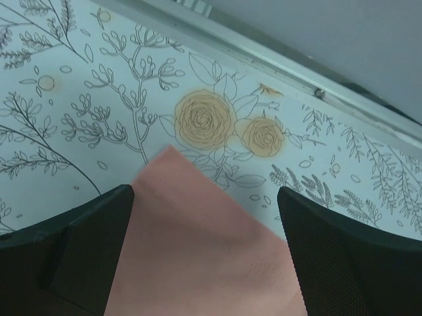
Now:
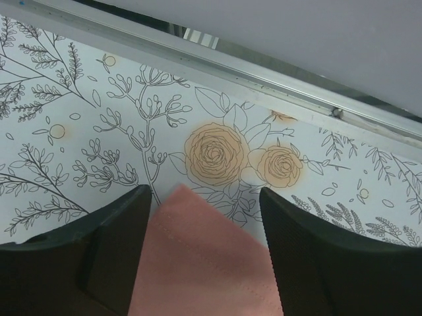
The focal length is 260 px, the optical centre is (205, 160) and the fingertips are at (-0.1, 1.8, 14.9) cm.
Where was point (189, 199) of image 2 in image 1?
[177, 160]
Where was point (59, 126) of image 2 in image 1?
[48, 78]
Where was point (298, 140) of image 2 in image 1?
[282, 114]
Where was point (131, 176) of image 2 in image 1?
[120, 134]
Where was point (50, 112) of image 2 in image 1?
[39, 62]
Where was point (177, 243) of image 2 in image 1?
[162, 201]
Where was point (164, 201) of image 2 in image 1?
[152, 160]
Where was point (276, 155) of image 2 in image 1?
[261, 126]
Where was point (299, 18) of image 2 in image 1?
out of view
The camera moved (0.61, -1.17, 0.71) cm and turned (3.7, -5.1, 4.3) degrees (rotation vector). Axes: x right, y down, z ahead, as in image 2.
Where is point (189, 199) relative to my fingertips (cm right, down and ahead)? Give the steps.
Match in image 1: (177, 160)
Lens distortion: small
Corrected for the turn = (177, 160) rotated by (-3.7, 5.1, -4.3) degrees = (201, 178)
Shift in y = 178 - 199 = -21 px
Pixels from centre = 178 - 160 = 18 px
Depth = (focal length * move down - pixels from centre * move ahead) / shift = (260 * (-1.17) - 18 * 0.71) / (-21) = (-304.2 - 12.78) / (-21) = -316.98 / (-21) = 15.1 cm
Right of the camera = (x - centre x) * depth / focal length = (189 - 205) * 15.1 / 260 = -0.9 cm
Down from the camera = (y - centre y) * depth / focal length = (199 - 160) * 15.1 / 260 = 2.3 cm
From the fingertips = (right, down, depth) - fingertips = (-0.9, 2.3, 15.1) - (-0.1, 1.8, 14.9) = (-0.8, 0.5, 0.2) cm
Would closing now pinch that exact spot? yes
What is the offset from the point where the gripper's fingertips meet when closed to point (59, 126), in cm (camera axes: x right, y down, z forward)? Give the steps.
Match in image 1: (48, 78)
Lens distortion: small
Corrected for the turn = (48, 78) rotated by (-3.7, 5.1, -4.3) degrees = (76, 110)
Shift in x = 76 - 59 = 17 px
Pixels from centre = 76 - 205 = -129 px
Depth = (focal length * move right - pixels from centre * move ahead) / shift = (260 * 0.61 - (-129) * 0.71) / 17 = (158.6 - (-91.59)) / 17 = 250.19 / 17 = 14.7 cm
Right of the camera = (x - centre x) * depth / focal length = (59 - 205) * 14.7 / 260 = -8.3 cm
Down from the camera = (y - centre y) * depth / focal length = (126 - 160) * 14.7 / 260 = -1.9 cm
From the fingertips = (right, down, depth) - fingertips = (-8.3, -1.9, 14.7) - (-0.1, 1.8, 14.9) = (-8.2, -3.7, -0.2) cm
Would closing now pinch that exact spot? no
